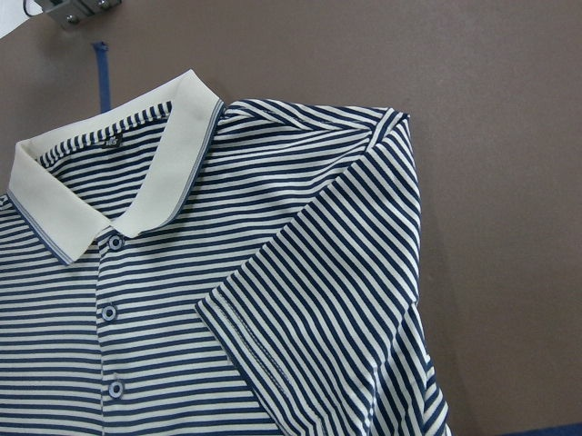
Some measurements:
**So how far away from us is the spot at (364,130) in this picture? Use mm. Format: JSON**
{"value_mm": 265}

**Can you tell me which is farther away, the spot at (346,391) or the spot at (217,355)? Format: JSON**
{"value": "spot at (217,355)"}

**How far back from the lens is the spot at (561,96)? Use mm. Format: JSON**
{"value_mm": 243}

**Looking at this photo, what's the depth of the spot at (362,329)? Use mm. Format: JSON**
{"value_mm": 226}

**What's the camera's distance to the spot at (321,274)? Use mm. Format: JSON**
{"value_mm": 253}

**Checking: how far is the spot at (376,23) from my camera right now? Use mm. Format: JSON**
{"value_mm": 290}

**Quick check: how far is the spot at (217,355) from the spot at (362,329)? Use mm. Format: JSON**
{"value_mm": 96}

